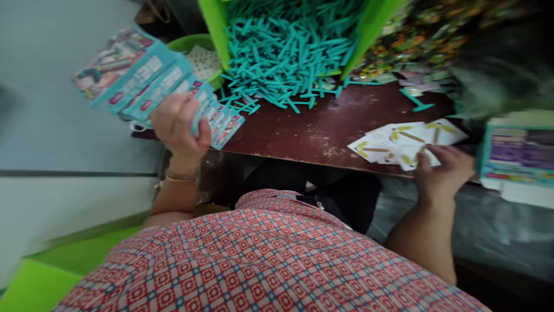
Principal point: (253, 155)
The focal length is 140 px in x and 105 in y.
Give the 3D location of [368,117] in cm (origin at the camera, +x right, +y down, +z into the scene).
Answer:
(37.3, -16.2, 44.7)

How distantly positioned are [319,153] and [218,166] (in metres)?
0.562

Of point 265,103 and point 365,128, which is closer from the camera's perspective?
point 365,128

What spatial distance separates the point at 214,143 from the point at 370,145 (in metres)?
0.497

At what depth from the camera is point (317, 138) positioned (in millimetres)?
458

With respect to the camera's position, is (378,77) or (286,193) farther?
(378,77)

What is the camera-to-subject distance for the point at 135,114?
27.1cm

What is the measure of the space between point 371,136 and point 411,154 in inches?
4.68

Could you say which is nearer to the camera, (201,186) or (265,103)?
(265,103)

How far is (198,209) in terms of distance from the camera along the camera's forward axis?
66.7 cm

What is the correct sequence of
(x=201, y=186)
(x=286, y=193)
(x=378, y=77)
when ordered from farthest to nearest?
(x=201, y=186), (x=378, y=77), (x=286, y=193)

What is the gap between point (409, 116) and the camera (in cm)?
42.9

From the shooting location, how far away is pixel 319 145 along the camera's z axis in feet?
1.488

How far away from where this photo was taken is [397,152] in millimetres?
410

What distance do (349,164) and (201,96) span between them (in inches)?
19.12

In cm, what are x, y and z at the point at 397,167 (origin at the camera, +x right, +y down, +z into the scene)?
(43.3, 5.0, 41.6)

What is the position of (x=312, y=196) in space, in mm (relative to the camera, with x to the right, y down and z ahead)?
(165, 155, 389)

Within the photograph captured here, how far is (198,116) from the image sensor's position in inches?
14.67

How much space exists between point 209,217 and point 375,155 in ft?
1.626

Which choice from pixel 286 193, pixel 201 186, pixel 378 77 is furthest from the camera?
pixel 201 186

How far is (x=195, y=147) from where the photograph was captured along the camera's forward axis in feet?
0.742

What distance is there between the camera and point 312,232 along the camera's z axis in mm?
196

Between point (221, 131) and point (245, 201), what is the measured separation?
0.311m
